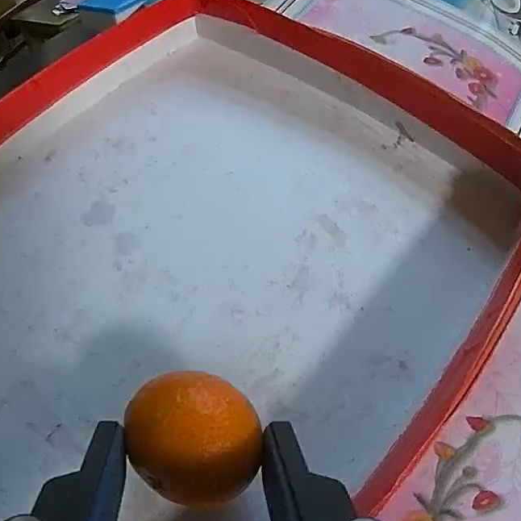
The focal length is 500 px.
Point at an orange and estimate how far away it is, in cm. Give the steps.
Location: (193, 435)
Edges: (125, 439), (261, 439)
Apparent size = 261 - 125 = 136 px
Real size ~ 3.1 cm
Distance = focal length * real size / apparent size = 500 * 3.1 / 136 = 11.4 cm
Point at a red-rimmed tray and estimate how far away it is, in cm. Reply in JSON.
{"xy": [220, 187], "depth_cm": 17.5}
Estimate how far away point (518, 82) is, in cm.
19.0
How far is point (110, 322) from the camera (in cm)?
15.4
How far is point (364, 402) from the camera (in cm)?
13.2
